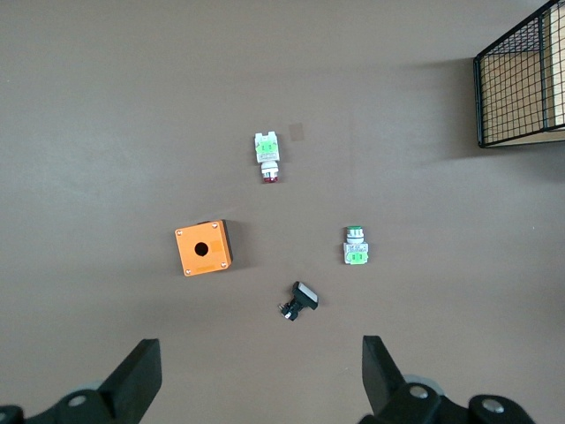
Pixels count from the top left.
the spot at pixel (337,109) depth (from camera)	59 centimeters.
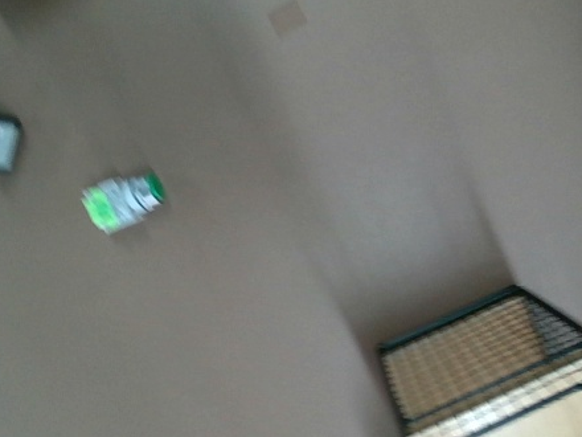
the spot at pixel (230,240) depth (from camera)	50 centimeters.
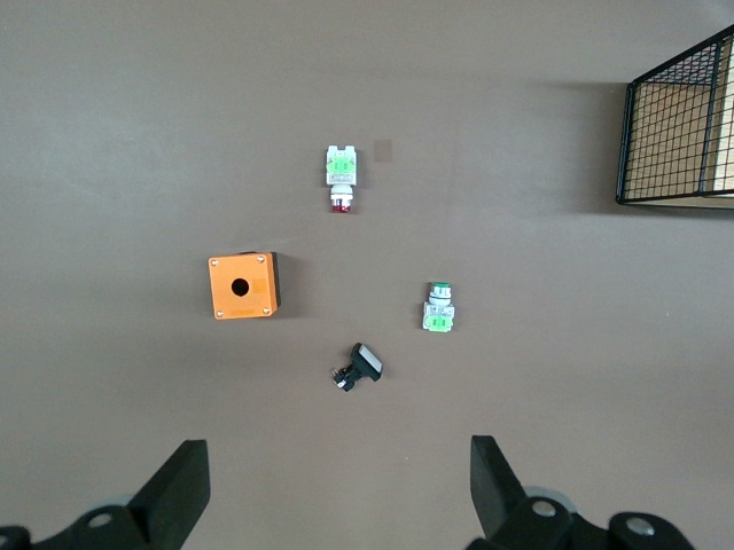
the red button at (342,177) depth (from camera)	57 centimeters.
